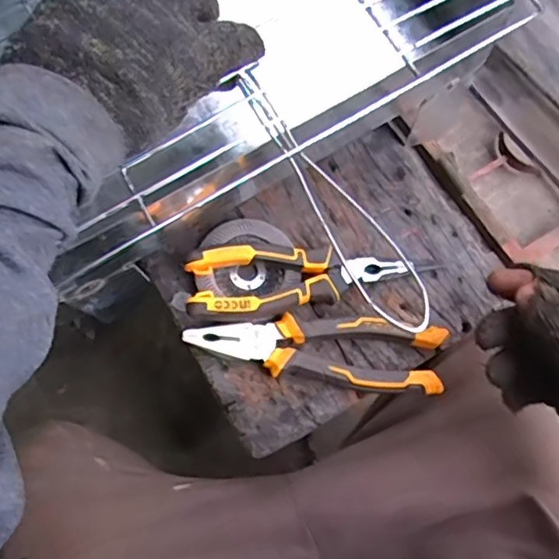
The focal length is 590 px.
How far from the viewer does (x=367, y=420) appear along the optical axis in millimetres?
494

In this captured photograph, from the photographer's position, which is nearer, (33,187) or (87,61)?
(33,187)

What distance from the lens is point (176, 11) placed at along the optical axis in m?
0.31

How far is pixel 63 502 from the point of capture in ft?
1.54

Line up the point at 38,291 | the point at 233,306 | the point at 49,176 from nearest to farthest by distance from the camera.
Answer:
the point at 38,291, the point at 49,176, the point at 233,306

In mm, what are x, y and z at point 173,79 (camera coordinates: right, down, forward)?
(-55, -105, 306)

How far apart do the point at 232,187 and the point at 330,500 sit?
250mm

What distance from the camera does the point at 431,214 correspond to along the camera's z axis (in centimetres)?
49.8

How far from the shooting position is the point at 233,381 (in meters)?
0.44

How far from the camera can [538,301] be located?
1.157 ft

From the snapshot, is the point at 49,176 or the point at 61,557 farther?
the point at 61,557

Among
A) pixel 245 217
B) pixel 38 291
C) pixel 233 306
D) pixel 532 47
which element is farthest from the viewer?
pixel 532 47

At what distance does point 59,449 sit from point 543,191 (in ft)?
2.67

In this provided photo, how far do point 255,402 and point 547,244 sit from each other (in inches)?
26.52

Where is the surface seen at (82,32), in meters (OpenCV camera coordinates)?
(-0.097, -0.121, 0.287)

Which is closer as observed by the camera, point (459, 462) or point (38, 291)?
point (38, 291)

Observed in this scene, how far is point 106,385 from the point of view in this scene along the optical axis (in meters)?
0.84

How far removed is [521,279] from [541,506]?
168mm

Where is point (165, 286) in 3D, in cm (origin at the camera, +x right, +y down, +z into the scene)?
(-9.0, 0.6, 46.2)

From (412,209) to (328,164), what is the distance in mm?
81

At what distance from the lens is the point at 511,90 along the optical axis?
82.6 centimetres

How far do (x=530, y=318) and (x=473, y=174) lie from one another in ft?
2.14

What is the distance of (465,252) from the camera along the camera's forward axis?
486mm
